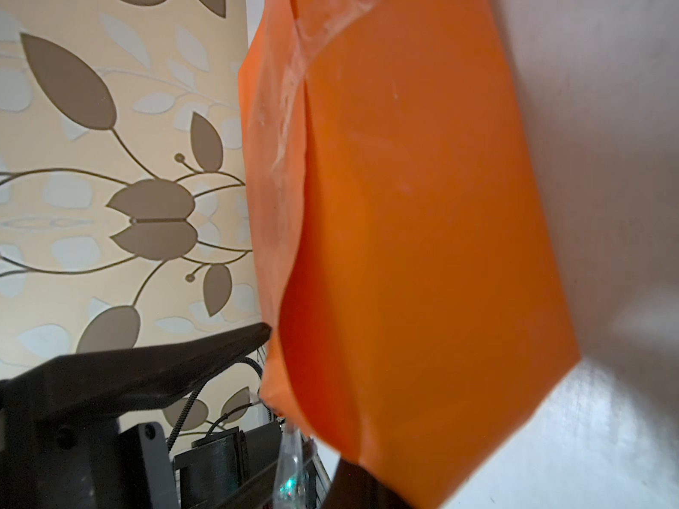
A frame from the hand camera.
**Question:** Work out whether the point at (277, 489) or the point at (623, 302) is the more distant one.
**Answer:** The point at (277, 489).

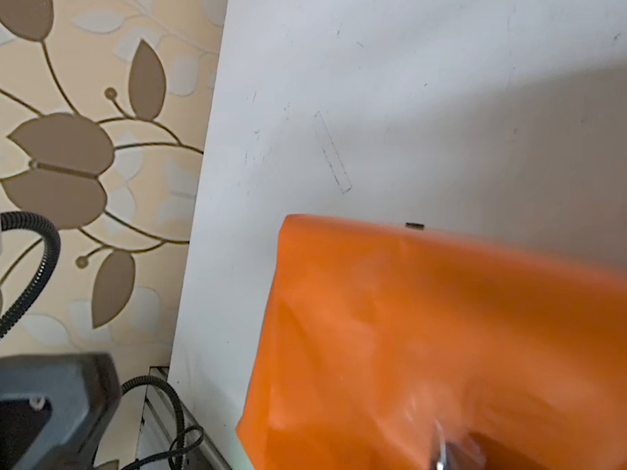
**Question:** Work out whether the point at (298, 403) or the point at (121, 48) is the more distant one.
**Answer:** The point at (121, 48).

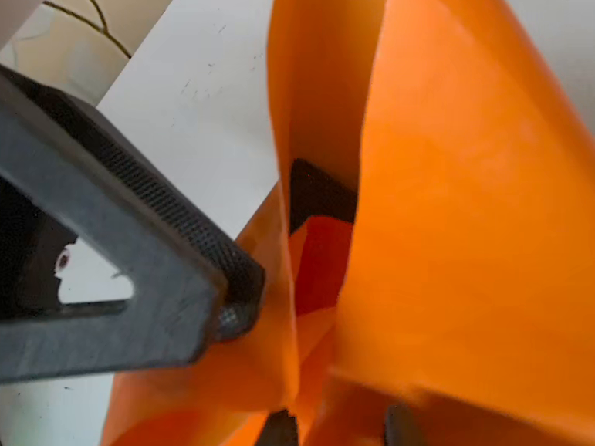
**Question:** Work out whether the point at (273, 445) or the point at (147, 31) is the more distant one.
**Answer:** The point at (147, 31).

